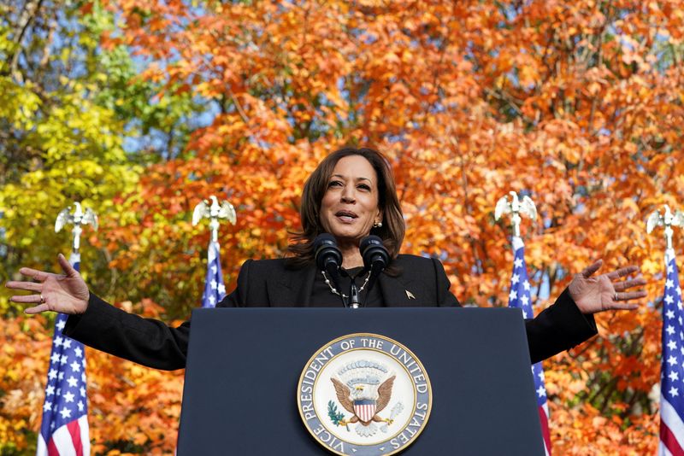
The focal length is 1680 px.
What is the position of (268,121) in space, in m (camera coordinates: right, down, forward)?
(-0.83, -1.19, 18.78)

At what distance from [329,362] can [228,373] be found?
0.27 m

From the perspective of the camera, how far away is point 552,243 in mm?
17875

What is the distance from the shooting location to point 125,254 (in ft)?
80.9

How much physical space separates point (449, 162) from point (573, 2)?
4.25m

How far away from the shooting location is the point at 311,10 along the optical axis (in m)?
20.5

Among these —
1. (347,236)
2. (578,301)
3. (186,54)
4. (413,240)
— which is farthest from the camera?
(186,54)

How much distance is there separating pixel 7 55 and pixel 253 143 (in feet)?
38.9

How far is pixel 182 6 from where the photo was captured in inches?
830

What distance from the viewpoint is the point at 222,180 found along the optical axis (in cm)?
1952

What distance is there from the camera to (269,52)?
791 inches

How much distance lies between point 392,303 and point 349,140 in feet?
47.5

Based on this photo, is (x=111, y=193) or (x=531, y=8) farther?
(x=111, y=193)

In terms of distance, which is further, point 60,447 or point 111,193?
point 111,193

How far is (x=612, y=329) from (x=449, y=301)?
11.5 m

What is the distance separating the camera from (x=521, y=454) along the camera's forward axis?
3982 mm

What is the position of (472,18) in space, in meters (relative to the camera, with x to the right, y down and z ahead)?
(1.68, -2.71, 21.66)

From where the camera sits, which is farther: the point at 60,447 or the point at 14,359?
the point at 14,359

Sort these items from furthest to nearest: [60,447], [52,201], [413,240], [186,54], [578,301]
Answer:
1. [52,201]
2. [186,54]
3. [413,240]
4. [60,447]
5. [578,301]

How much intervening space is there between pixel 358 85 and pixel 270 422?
2014cm

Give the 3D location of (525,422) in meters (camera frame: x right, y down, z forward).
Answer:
(0.45, 0.48, 4.10)

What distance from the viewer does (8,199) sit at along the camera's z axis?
2481 cm

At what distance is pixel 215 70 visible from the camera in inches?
798
